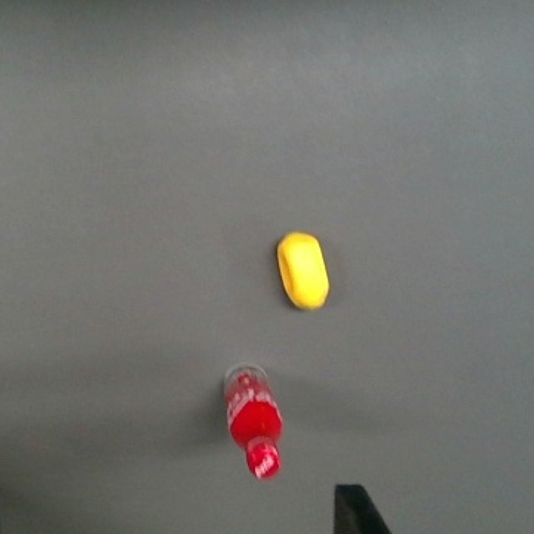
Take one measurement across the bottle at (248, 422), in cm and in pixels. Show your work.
Physical size ≈ 4.9 cm
Opposite edges: (229, 430), (277, 412)
Size in pixels = √((277 - 229)² + (430 - 412)²) = 51 px
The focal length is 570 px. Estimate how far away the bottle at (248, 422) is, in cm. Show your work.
Distance from the camera = focal length · physical size / size in pixels = 570 · 4.9 / 51 = 54.8 cm
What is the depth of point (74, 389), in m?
0.658
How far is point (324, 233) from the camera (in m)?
0.624
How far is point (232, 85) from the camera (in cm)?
59.0
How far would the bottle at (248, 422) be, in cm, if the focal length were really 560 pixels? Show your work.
Distance from the camera = focal length · physical size / size in pixels = 560 · 4.9 / 51 = 53.8 cm
